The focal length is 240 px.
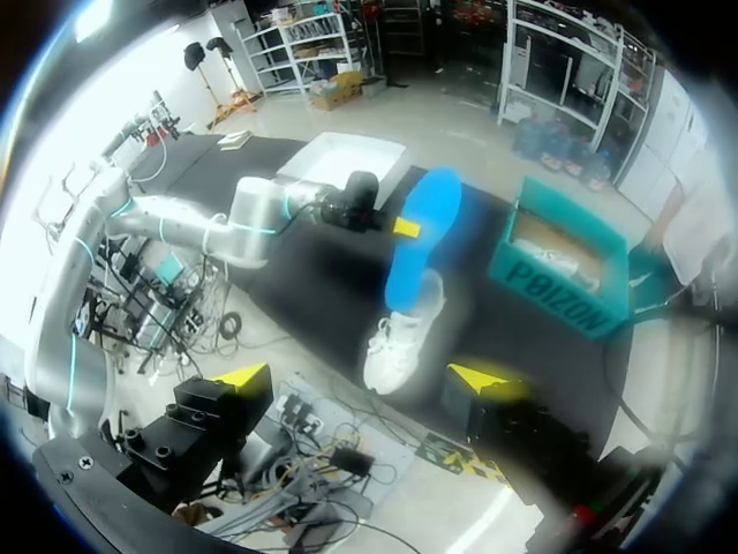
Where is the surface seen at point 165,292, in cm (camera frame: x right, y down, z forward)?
(-170.4, 11.0, 160.8)

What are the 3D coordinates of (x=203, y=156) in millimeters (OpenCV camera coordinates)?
(-1077, -839, 1243)

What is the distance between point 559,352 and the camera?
0.456 meters

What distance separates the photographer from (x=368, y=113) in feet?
8.244

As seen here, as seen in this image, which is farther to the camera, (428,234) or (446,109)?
(446,109)

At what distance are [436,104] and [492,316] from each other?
3086 mm

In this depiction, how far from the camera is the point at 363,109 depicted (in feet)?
8.488

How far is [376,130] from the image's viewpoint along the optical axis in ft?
7.513

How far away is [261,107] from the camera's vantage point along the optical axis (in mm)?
3413

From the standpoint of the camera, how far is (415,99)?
100.56 inches

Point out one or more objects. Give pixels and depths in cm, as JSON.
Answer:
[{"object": "sneaker", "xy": [398, 339], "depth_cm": 45.6}]

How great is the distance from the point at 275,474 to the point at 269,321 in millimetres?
951

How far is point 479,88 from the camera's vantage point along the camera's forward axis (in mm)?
2614

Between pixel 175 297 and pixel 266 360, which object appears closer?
pixel 266 360

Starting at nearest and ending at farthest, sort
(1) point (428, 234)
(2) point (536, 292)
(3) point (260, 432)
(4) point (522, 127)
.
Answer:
(1) point (428, 234) → (2) point (536, 292) → (3) point (260, 432) → (4) point (522, 127)

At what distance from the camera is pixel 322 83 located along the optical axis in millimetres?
2378

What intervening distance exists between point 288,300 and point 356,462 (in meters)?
0.891

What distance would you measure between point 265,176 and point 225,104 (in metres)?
4.332
